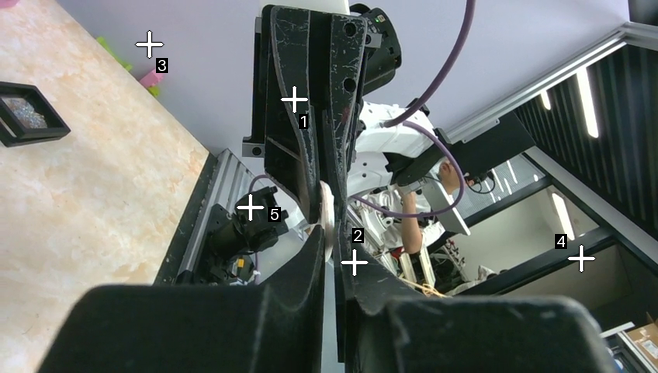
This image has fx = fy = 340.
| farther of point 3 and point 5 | point 3 |
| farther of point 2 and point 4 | point 4 |
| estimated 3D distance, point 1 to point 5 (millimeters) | 376 |
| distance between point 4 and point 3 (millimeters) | 4779 |
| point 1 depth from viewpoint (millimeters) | 181 |
